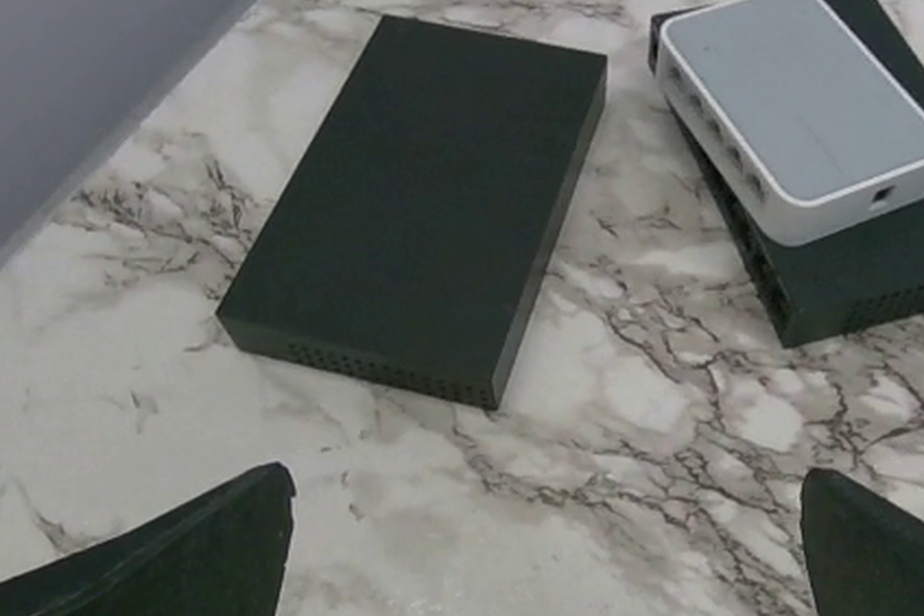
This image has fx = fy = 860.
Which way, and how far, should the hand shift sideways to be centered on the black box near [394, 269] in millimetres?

59 millimeters to the left

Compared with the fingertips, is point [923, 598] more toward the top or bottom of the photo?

bottom

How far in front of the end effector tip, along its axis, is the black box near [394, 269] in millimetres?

140 millimeters

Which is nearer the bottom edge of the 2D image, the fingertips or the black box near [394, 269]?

the fingertips

